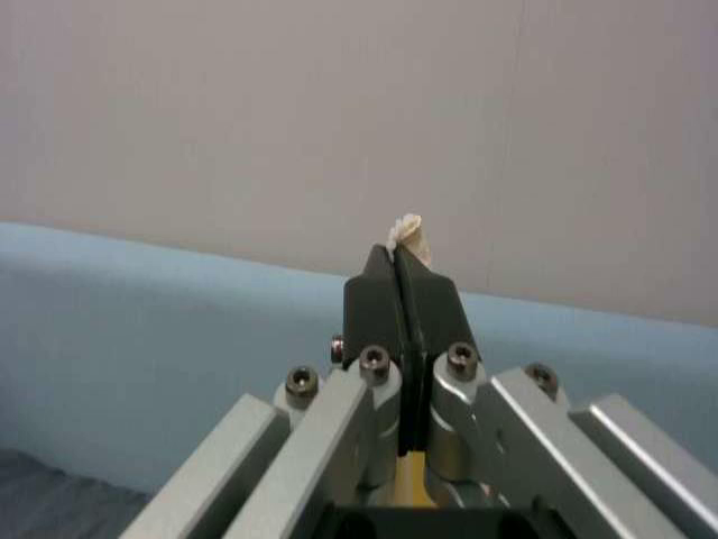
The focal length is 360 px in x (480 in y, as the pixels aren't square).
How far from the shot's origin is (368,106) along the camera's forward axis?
0.696m

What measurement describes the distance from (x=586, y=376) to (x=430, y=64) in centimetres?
48.4

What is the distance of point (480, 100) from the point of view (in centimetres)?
66.9

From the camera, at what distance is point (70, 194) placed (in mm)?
822

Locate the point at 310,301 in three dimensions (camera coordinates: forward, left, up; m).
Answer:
(0.644, 0.081, -0.039)

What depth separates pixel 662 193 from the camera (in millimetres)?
652

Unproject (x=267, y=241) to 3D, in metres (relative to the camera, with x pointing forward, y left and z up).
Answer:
(0.789, 0.191, 0.048)

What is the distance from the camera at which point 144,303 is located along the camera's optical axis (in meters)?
0.696

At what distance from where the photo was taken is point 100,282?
716 mm

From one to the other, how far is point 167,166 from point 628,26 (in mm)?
894

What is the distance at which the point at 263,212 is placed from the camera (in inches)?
30.51

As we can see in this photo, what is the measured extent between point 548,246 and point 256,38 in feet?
2.090

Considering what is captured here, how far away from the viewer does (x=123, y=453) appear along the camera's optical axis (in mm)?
773

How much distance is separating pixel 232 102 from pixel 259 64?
8.0 centimetres

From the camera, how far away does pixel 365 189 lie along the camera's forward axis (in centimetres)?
73.4

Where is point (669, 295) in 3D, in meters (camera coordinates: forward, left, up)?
(0.690, -0.599, -0.035)

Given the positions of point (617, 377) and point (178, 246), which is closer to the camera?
point (617, 377)

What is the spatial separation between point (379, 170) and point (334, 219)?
120 millimetres

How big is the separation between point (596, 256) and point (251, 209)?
69.4 cm
